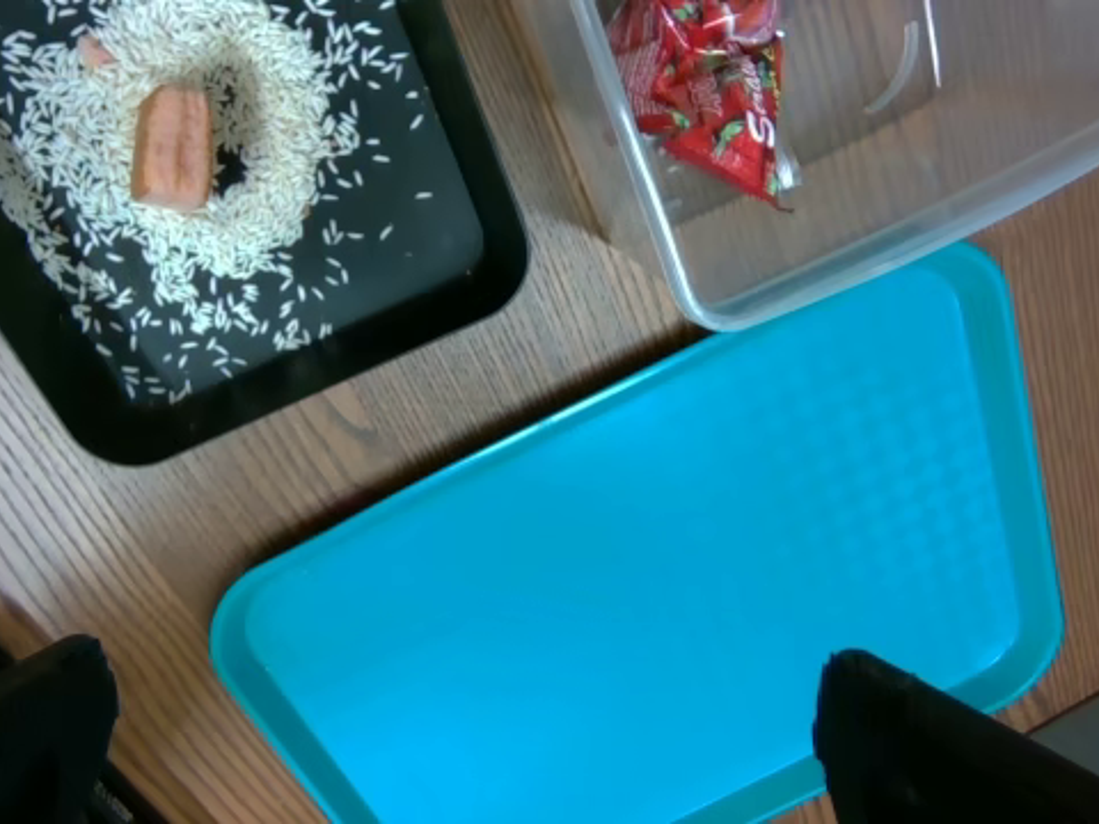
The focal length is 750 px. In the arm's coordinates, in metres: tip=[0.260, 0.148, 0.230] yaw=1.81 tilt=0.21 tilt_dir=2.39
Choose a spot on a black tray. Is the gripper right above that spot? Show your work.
Black tray: at (415, 296)
Where the gripper would land: (371, 308)
Error right in the image ≈ 0.019 m
Error up in the image ≈ 0.005 m
Image right, in the arm's axes = (cos(yaw), sin(yaw)) = (cos(1.81), sin(1.81)) = (-0.237, 0.972)
Image up, in the arm's axes = (-sin(yaw), cos(yaw)) = (-0.972, -0.237)
Move = error right · image right + error up · image up = 0.019 · (-0.237, 0.972) + 0.005 · (-0.972, -0.237) = (-0.009, 0.017) m
Target = tip + move = (0.260, 0.148) + (-0.009, 0.017) = (0.251, 0.165) m
Distance to move = √((-0.009)² + 0.017²) = 0.019 m
Lined up (within 0.02 m)? 0.019 < 0.02, so yes
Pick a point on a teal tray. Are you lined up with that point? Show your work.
Teal tray: at (527, 653)
Where the gripper would land: (371, 308)
Error right in the image ≈ 0.074 m
Error up in the image ≈ -0.186 m
Image right, in the arm's axes = (cos(yaw), sin(yaw)) = (cos(1.81), sin(1.81)) = (-0.237, 0.972)
Image up, in the arm's axes = (-sin(yaw), cos(yaw)) = (-0.972, -0.237)
Move = error right · image right + error up · image up = 0.074 · (-0.237, 0.972) + (-0.186) · (-0.972, -0.237) = (0.163, 0.116) m
Target = tip + move = (0.260, 0.148) + (0.163, 0.116) = (0.423, 0.264) m
Distance to move = √(0.163² + 0.116²) = 0.200 m
Lined up (within 0.02 m)? 0.200 ≥ 0.02, so no
